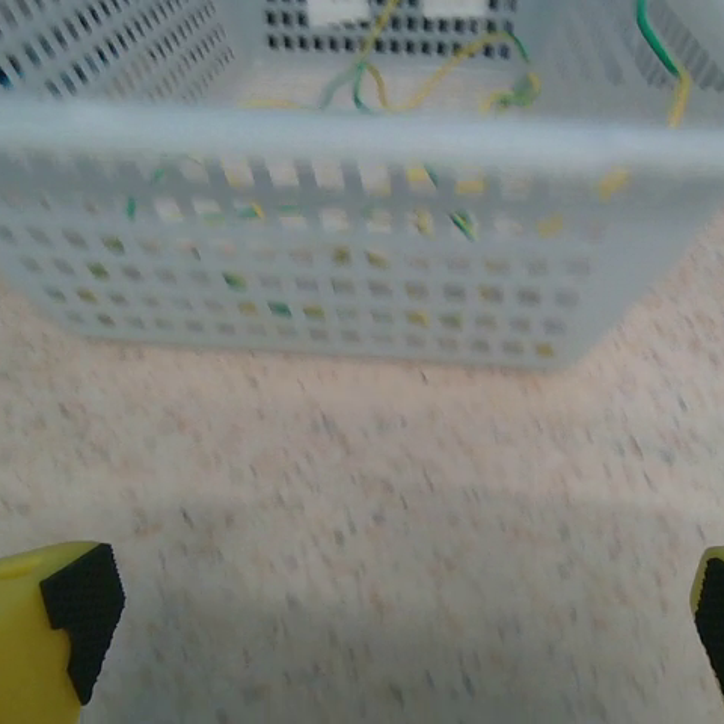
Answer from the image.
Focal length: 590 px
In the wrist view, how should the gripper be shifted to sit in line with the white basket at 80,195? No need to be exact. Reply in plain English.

Shift 8 cm to the left and 4 cm up.

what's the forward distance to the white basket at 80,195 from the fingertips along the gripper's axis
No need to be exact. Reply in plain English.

Approximately 8 cm.

